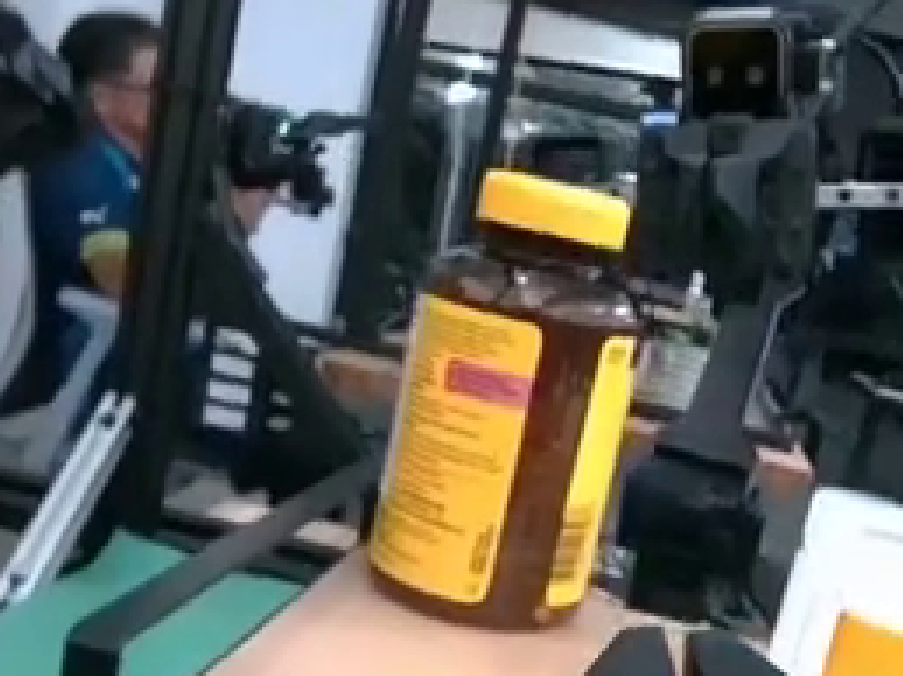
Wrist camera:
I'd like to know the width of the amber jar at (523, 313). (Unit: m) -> Approximately 0.067 m.
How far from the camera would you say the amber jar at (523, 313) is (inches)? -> That's 12.5 in.
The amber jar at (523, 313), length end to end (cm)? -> close to 13.0 cm
